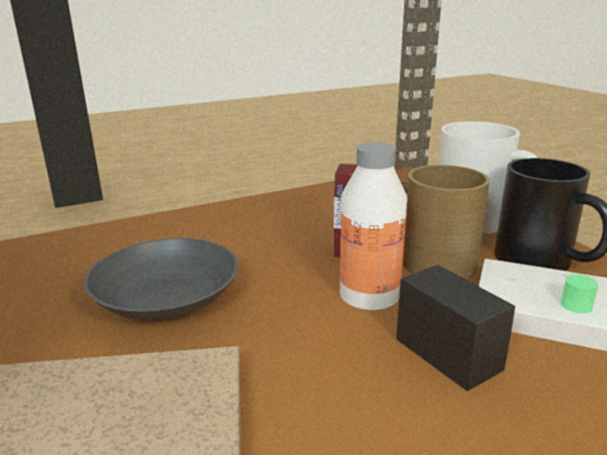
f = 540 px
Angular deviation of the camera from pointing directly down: 66 degrees
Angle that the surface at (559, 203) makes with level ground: 90 degrees
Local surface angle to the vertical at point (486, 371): 0 degrees
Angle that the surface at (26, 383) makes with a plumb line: 90 degrees
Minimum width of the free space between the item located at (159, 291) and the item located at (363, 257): 8.7 centimetres
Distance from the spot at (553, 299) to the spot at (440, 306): 12.5 centimetres
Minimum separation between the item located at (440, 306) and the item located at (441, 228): 6.9 centimetres
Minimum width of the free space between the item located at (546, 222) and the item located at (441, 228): 2.3 centimetres
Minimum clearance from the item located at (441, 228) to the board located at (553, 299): 0.7 centimetres
